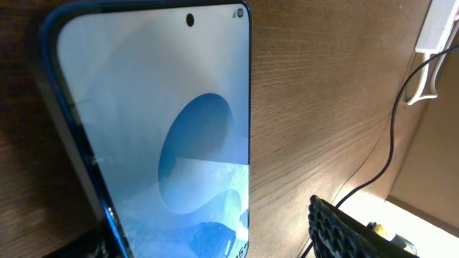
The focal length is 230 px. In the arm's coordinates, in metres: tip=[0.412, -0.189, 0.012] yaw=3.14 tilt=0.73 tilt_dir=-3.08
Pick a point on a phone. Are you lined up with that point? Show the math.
Phone: pixel (140, 61)
Going straight down, the gripper lands at: (206, 194)
Error right in the picture ~ -0.022 m
Error up in the picture ~ 0.060 m
Picture right, in the arm's axes = (cos(yaw), sin(yaw)) = (cos(3.14), sin(3.14)) = (-1.000, 0.002)
Picture up, in the arm's axes = (-sin(yaw), cos(yaw)) = (-0.002, -1.000)
Move = error right * picture right + error up * picture up = -0.022 * (-1.000, 0.002) + 0.060 * (-0.002, -1.000) = (0.022, -0.060) m
New position = tip + move = (0.412, -0.189) + (0.022, -0.060) = (0.434, -0.249) m
Length of the move = sqrt(0.022**2 + (-0.060)**2) = 0.064 m
Lined up (within 0.02 m)? 0.064 >= 0.02, so no
